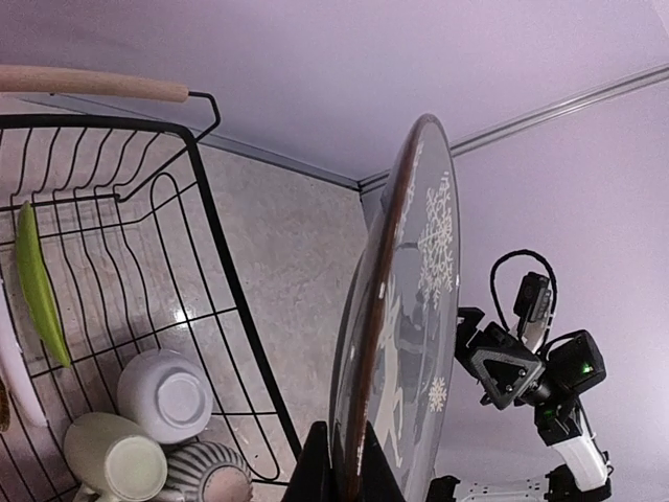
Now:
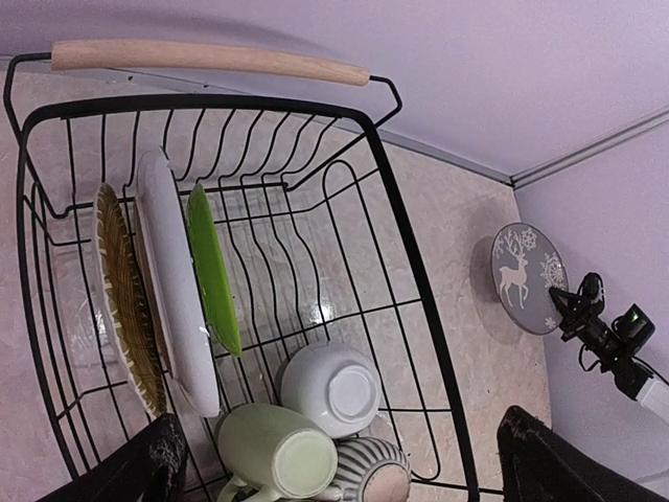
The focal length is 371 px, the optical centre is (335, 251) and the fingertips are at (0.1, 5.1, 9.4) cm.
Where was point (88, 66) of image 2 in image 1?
out of view
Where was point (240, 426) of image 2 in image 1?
[79, 435]
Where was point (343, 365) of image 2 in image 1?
[170, 373]
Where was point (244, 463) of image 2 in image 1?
[85, 471]
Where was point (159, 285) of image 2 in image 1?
out of view
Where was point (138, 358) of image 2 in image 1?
out of view
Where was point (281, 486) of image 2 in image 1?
[117, 491]
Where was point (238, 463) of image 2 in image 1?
[81, 472]
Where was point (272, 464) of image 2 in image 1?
[104, 471]
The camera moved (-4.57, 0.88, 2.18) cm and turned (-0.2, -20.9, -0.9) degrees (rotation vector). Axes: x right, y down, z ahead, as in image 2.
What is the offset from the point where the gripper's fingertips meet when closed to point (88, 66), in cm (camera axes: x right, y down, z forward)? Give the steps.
Match in image 1: out of view, so can't triangulate
Depth ~ 16.5 cm
Right of the camera ~ -14.6 cm
Down from the camera ~ -11.0 cm
From the fingertips = (right, down, depth) - fingertips = (-14.6, -11.0, 16.5) - (0.1, 5.1, 9.4) = (-14.7, -16.1, 7.1) cm
Would the fingertips close on that exact spot? no
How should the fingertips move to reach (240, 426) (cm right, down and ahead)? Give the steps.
Match in image 1: (79, 435)
Lens distortion: too large to triangulate
Depth ~ 29.3 cm
Right of the camera ~ -8.3 cm
Down from the camera ~ 15.3 cm
From the fingertips = (right, down, depth) - fingertips = (-8.3, 15.3, 29.3) - (0.1, 5.1, 9.4) = (-8.4, 10.2, 19.9) cm
Would the fingertips close on that exact spot? no
